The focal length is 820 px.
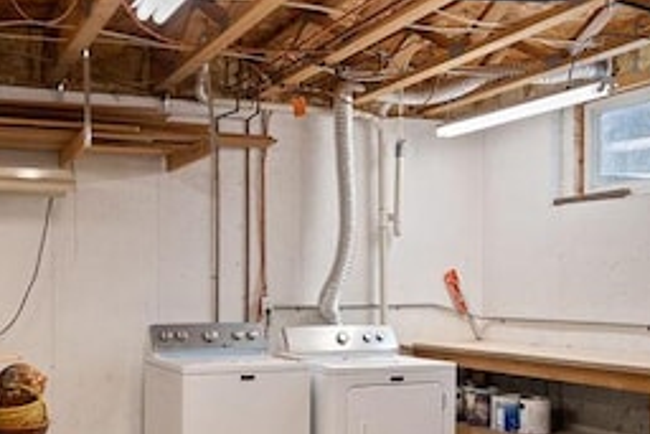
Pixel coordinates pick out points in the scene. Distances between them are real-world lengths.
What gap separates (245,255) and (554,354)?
1808 millimetres

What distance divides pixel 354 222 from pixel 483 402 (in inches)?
52.7

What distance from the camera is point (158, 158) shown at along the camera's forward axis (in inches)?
185

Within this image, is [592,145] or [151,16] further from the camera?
[592,145]

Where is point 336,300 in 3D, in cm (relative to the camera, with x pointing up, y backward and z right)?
(-50, -489, 6)

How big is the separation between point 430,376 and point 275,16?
79.2 inches

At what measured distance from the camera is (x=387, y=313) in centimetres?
539

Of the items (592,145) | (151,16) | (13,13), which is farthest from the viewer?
(592,145)

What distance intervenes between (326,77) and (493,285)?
180 centimetres

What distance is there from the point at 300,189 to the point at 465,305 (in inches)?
56.2

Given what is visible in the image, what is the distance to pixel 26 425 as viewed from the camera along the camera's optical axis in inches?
92.4

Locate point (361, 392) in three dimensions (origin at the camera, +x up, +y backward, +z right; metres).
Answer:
(-0.88, -4.09, 0.18)

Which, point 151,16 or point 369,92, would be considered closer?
point 151,16

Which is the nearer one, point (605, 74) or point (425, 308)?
point (605, 74)

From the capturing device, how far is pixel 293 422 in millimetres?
4025

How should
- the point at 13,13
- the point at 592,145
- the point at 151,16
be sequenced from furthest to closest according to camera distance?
the point at 592,145 → the point at 13,13 → the point at 151,16

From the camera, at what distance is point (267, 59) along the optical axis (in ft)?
15.5

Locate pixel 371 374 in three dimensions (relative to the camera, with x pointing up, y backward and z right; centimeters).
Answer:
(-80, -413, 23)

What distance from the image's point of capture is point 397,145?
18.0ft

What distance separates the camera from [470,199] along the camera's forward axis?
5795mm

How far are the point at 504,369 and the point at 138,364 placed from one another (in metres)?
2.02

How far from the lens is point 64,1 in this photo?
3990 mm

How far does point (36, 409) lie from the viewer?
7.81ft
